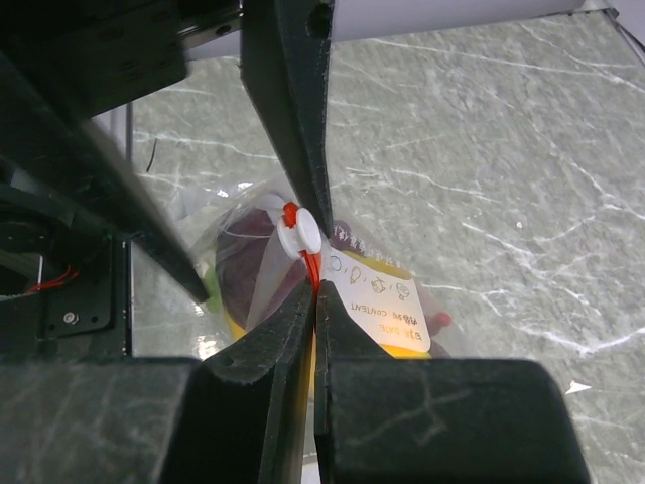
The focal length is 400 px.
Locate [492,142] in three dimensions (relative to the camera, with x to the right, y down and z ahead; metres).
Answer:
(0.206, -0.123, 0.500)

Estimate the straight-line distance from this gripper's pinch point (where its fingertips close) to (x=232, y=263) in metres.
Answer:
0.07

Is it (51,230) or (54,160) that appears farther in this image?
(51,230)

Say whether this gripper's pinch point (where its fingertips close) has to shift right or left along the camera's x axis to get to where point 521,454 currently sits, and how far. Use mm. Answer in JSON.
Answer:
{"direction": "right", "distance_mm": 19}

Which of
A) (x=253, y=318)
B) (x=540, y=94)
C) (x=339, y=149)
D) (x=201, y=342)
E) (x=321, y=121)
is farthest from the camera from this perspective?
(x=540, y=94)

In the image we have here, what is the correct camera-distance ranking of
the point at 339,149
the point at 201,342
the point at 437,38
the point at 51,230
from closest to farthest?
1. the point at 51,230
2. the point at 201,342
3. the point at 339,149
4. the point at 437,38

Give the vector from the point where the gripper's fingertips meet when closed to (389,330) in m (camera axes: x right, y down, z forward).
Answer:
(0.036, 0.028, 0.056)

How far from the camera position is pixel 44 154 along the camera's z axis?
0.303 feet

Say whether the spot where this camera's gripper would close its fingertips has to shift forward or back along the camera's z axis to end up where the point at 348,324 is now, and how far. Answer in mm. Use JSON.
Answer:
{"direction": "back", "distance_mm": 52}

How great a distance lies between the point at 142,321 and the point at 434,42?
1.746 feet

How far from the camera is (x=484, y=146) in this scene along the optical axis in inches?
19.59

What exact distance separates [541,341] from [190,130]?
468 mm

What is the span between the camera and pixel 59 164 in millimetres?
96

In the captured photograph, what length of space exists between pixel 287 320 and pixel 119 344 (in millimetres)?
354

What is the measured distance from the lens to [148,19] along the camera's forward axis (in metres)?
0.11

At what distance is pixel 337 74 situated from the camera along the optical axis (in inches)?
21.29

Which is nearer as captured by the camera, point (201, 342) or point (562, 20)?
point (201, 342)

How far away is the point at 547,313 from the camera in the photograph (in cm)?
41.2

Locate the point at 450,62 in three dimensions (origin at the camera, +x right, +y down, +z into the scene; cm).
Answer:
(17.1, -25.2, 55.7)

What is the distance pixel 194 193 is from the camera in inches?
18.05

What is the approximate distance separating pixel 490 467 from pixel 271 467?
0.148 ft

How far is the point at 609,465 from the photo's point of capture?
1.165 feet

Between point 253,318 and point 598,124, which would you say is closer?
point 253,318

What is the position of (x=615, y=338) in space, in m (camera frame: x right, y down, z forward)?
(0.293, 0.101, 0.402)

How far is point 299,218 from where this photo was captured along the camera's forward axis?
13.4cm
